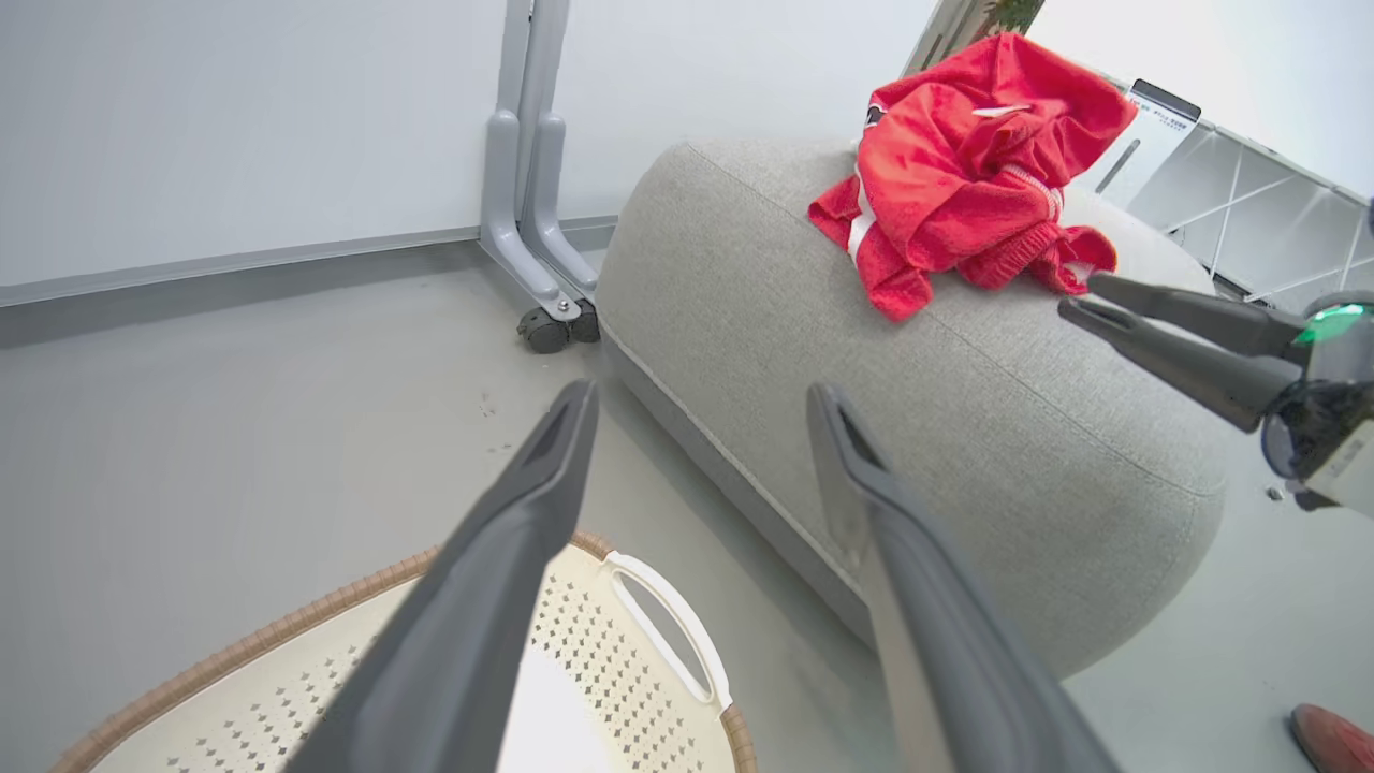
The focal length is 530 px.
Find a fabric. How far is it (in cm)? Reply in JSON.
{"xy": [1056, 454], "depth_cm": 32.6}
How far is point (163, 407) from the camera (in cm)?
46.5
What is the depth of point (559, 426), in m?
0.091
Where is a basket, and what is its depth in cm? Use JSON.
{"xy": [227, 717], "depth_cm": 25.3}
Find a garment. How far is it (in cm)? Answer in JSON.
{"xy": [984, 130], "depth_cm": 35.8}
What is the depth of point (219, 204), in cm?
49.4
